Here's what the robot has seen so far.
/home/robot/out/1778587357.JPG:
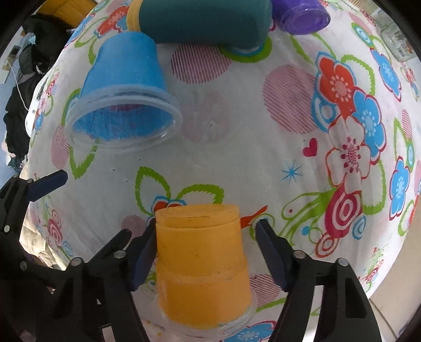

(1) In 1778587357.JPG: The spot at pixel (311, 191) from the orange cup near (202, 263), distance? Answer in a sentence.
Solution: That's roughly 10.4 centimetres.
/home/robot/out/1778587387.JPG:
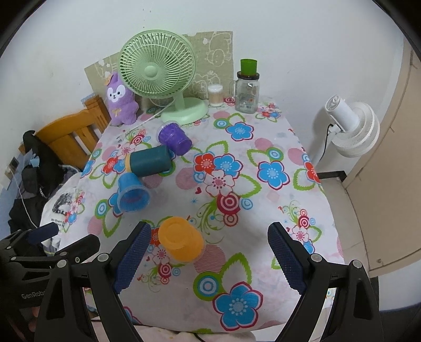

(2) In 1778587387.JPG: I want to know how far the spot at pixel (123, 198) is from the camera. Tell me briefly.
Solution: Looks like 32.6 centimetres.
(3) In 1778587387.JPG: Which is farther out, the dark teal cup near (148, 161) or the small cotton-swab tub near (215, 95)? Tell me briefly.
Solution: The small cotton-swab tub.
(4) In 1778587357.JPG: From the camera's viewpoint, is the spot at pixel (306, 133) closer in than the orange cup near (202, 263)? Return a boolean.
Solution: false
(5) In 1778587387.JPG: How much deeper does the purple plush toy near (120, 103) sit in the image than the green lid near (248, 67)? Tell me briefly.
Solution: Approximately 9.3 centimetres.
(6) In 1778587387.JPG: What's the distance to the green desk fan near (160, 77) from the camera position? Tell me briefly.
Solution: Somewhere near 33.6 centimetres.
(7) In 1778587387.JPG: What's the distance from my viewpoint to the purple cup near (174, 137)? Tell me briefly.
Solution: Estimated at 39.2 centimetres.
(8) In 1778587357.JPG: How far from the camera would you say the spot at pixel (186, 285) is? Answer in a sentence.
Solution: I'd say 7.5 centimetres.
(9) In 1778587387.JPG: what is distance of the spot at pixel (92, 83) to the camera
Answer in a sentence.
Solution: The camera is 46.7 centimetres from the spot at pixel (92, 83).
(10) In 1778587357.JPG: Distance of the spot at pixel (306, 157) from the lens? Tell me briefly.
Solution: 11.4 centimetres.
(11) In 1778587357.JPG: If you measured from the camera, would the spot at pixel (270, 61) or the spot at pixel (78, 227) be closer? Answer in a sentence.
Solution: I'd say the spot at pixel (270, 61).
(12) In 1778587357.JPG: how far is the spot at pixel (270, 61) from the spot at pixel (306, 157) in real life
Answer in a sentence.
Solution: I get 8.9 centimetres.
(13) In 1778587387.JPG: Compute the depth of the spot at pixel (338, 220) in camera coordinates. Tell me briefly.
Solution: Approximately 95.4 centimetres.
